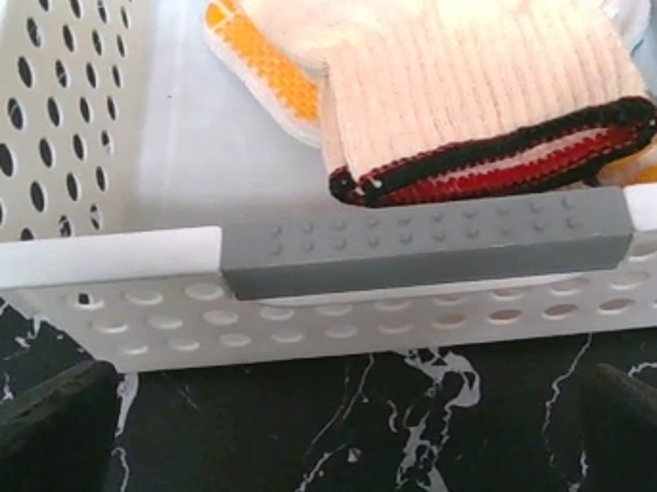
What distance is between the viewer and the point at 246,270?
14.7cm

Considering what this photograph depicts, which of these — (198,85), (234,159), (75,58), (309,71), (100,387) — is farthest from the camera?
(198,85)

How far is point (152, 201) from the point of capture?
263mm

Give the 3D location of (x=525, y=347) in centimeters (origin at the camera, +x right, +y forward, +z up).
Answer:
(5.8, 21.9, -3.0)

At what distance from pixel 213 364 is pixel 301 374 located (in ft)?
0.087

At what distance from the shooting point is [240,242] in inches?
5.87

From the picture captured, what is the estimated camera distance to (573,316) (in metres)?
0.201

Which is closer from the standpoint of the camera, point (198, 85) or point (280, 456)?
point (280, 456)

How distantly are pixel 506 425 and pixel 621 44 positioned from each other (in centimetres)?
10.5

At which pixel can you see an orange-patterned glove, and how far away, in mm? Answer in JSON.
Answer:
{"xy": [253, 56], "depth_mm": 269}

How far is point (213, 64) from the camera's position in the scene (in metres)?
0.293

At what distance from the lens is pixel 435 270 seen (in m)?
0.148

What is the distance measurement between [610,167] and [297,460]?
0.377 feet

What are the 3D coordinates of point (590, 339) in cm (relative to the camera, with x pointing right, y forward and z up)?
(7.7, 21.8, -2.8)

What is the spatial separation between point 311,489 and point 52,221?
4.01 inches

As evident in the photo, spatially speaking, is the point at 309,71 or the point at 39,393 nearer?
the point at 39,393

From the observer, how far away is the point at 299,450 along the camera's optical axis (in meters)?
0.211

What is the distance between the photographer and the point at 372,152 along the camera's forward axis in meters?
0.185
